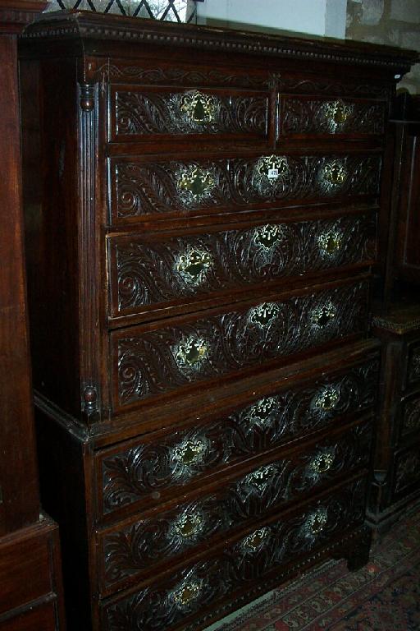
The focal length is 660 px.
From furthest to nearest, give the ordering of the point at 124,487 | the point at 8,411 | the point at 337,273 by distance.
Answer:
the point at 337,273 > the point at 124,487 > the point at 8,411

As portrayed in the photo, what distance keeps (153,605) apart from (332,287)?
3.30 feet

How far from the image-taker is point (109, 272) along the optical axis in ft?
4.73

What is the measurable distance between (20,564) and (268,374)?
82 centimetres

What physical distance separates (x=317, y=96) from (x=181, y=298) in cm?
67

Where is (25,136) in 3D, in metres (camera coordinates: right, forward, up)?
(-0.42, 1.51, 0.40)

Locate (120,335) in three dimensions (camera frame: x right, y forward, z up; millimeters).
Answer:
(-201, 1498, -45)

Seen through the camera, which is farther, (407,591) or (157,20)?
(407,591)

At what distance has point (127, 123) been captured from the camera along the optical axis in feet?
4.54

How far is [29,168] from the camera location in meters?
1.51

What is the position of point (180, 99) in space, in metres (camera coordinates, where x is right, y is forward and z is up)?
(-0.07, 1.46, 0.48)

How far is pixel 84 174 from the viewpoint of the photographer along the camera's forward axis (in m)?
1.37

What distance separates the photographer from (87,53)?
51.1 inches

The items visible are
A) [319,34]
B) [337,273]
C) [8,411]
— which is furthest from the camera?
[319,34]

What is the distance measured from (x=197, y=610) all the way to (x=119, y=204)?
115cm

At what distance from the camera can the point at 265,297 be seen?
1791mm

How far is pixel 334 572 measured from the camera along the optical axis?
7.77 feet

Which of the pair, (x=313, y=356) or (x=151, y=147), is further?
(x=313, y=356)

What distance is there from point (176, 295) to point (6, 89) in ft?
1.99

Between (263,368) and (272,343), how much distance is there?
0.25ft

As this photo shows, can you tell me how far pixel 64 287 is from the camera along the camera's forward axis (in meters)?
1.49

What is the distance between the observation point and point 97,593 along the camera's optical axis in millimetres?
1594
